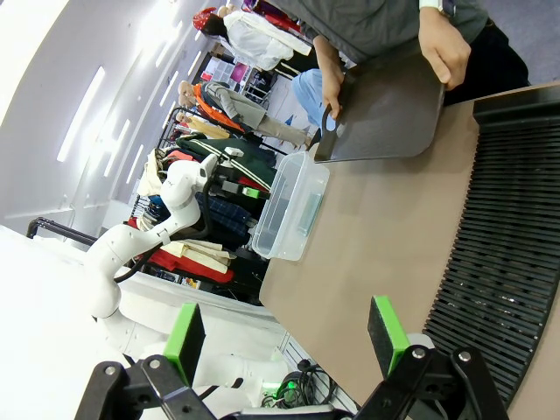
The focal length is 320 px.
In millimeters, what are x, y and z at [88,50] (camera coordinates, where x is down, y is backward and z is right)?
(-1693, -2496, -1957)

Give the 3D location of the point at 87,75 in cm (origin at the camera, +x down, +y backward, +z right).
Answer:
(-149.2, -268.9, -205.5)

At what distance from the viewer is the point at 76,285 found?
56.15 inches

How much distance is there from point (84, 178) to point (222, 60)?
3179 millimetres

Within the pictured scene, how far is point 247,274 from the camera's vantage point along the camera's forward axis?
2.189 metres

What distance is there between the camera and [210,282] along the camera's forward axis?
2016mm

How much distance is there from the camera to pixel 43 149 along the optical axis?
2477 millimetres

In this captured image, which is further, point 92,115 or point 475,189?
point 92,115

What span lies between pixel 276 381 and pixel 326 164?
717 mm

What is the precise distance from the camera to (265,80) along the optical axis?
549.1cm

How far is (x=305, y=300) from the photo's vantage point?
31.49 inches

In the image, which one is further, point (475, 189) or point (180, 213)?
point (180, 213)

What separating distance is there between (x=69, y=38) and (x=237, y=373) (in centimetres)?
305.8

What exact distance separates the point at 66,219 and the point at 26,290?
8.441ft

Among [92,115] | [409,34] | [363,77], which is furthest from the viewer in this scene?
[92,115]

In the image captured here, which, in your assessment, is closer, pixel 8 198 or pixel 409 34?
pixel 409 34

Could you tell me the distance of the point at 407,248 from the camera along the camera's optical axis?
0.542 meters

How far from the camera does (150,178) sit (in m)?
1.830

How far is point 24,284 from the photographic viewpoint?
1228mm

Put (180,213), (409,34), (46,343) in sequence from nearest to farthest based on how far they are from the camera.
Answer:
(409,34) → (180,213) → (46,343)

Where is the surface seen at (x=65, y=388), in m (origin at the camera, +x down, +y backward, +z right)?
(0.739, -0.983, -0.921)

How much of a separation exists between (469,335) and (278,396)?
717 mm

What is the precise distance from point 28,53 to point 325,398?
2.861 m
